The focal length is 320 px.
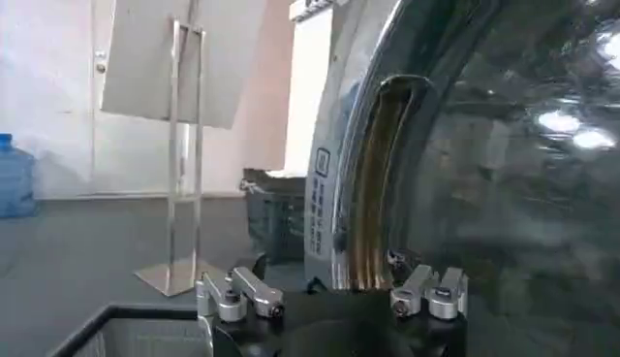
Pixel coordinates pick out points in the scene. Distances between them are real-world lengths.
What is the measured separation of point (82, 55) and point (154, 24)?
1.876 metres

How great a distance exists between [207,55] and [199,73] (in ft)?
0.283

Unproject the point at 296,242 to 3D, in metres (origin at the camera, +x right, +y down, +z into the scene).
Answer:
(-0.077, 0.295, 1.592)

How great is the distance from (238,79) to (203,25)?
0.274 meters

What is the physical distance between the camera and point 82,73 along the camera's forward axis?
2513mm

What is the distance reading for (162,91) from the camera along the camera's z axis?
4.144 ft

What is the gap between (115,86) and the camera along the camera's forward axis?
1137 millimetres

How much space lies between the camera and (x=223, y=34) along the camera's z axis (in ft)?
4.448

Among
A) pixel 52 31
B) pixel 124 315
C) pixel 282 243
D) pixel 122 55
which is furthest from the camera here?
pixel 52 31

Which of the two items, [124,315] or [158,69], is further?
[158,69]

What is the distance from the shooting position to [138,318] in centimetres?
66.0

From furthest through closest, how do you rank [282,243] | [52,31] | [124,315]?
[52,31] > [282,243] > [124,315]

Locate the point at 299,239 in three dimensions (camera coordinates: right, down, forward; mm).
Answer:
(-63, 280, 1595)

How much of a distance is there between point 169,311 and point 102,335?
0.407ft

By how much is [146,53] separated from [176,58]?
0.106 metres

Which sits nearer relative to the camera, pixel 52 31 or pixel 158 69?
pixel 158 69

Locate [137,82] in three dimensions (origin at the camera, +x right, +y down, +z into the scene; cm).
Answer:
(-66.3, -37.8, 118.4)

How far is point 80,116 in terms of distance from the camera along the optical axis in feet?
8.390

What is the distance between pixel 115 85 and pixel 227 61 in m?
0.474

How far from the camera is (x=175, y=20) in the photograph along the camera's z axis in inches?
47.40

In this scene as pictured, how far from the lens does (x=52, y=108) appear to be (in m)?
2.455

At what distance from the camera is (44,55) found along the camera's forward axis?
237.0 centimetres
